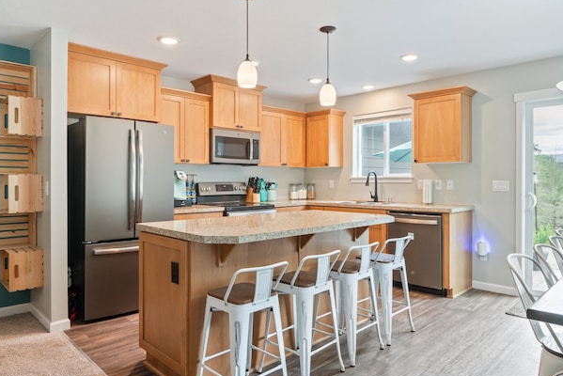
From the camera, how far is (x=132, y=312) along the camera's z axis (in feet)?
11.8

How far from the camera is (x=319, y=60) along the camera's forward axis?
4.09 m

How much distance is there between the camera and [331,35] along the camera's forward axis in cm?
337

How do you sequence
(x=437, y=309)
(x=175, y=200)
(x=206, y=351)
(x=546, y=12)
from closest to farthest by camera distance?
(x=206, y=351) → (x=546, y=12) → (x=437, y=309) → (x=175, y=200)

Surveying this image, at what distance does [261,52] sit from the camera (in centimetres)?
383

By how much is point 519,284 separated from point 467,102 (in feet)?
10.3

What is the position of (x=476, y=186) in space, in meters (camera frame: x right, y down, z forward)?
(2.23, -0.02, 4.49)

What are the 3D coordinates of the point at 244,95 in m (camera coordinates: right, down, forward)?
(-0.47, -1.18, 4.99)

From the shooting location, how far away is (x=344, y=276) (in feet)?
8.50

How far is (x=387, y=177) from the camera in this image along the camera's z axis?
532 centimetres

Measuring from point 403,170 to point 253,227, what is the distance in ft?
11.1

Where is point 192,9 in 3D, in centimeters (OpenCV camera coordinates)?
(-66, -131, 286)

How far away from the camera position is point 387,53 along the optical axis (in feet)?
12.5

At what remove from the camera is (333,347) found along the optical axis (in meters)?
2.87

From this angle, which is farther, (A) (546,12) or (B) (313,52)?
(B) (313,52)

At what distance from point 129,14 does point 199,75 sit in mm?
1750

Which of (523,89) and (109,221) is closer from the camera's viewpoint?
(109,221)

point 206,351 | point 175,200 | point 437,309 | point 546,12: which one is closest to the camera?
point 206,351

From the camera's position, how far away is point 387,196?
531 cm

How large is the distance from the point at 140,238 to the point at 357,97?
4022 millimetres

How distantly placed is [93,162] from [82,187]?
240 mm

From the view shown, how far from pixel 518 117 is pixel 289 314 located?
329cm

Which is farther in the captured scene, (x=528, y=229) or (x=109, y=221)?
(x=528, y=229)
